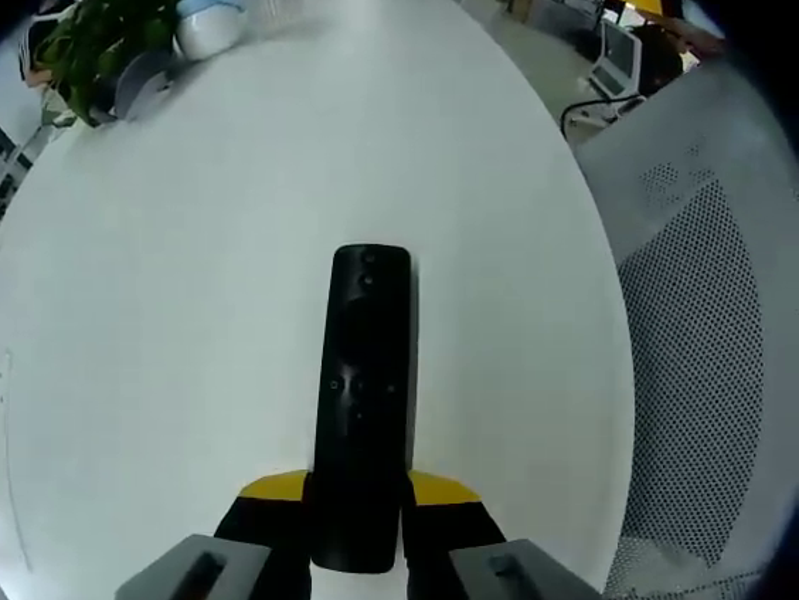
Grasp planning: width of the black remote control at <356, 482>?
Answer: 3.6 centimeters.
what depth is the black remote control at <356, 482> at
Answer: 10.5 centimeters.
